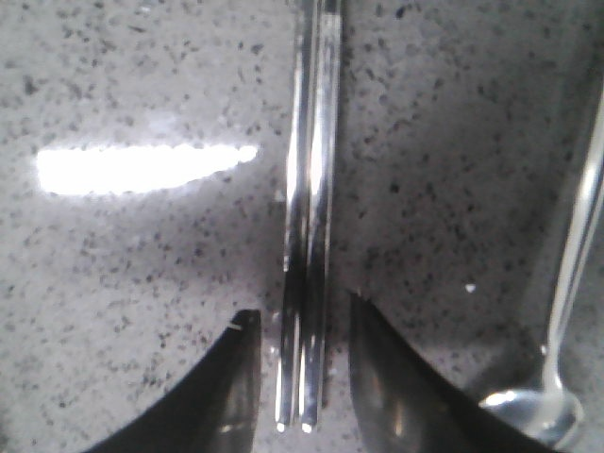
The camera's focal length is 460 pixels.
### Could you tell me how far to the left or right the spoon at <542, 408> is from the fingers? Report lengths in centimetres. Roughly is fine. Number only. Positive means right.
+7

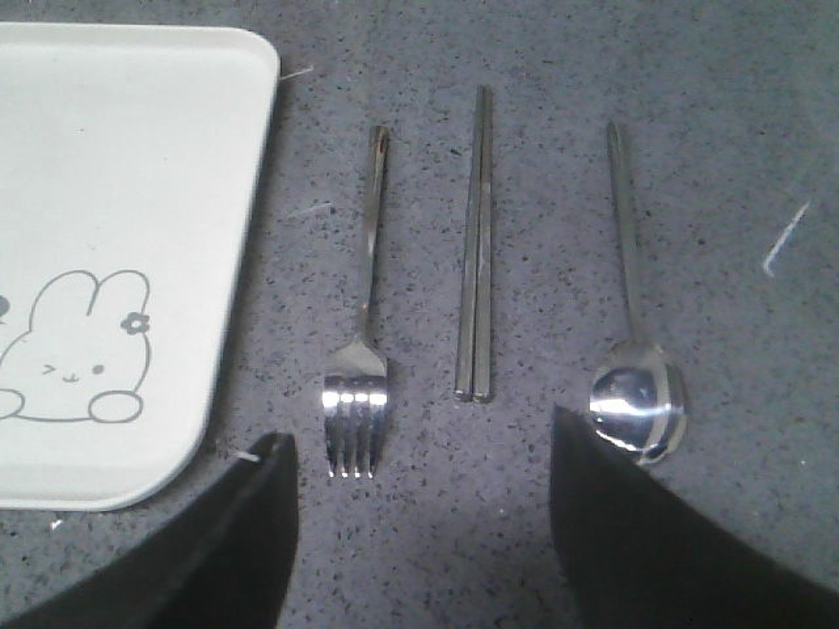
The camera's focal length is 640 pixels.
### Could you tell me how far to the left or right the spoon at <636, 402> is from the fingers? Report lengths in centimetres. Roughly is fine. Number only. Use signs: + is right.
+8

